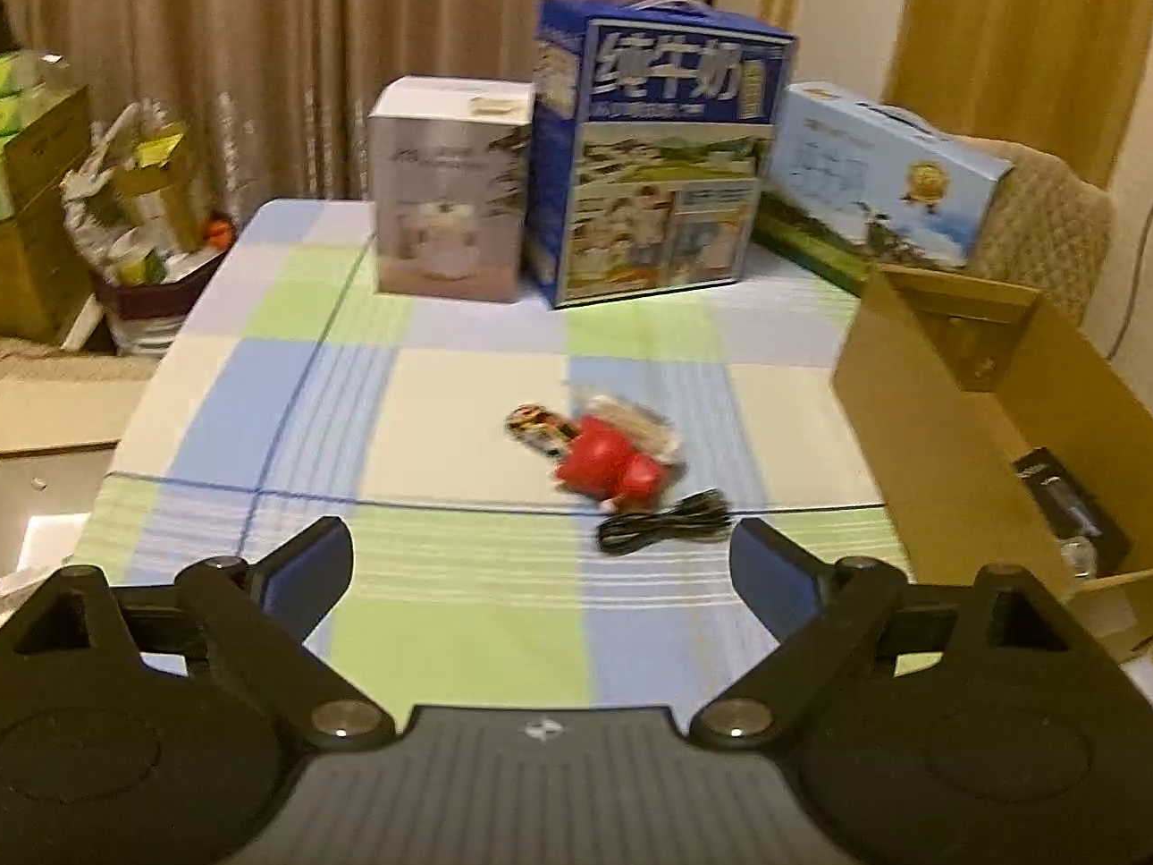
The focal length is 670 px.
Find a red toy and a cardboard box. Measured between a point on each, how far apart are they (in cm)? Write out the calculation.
Red toy: at (602, 466), depth ≈ 44.1 cm
Cardboard box: at (865, 183), depth ≈ 65.4 cm
Offset across the image ≈ 41.2 cm
Depth offset = 65.4 − 44.1 = 21.3 cm
Straight-line distance = √(offset across the image² + depth offset²) = √(41.2² + 21.3²) = 46.4 cm
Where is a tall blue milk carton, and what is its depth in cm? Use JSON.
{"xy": [657, 98], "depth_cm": 53.3}
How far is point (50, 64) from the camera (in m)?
1.004
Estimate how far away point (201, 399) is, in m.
0.489
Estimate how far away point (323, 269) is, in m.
0.657
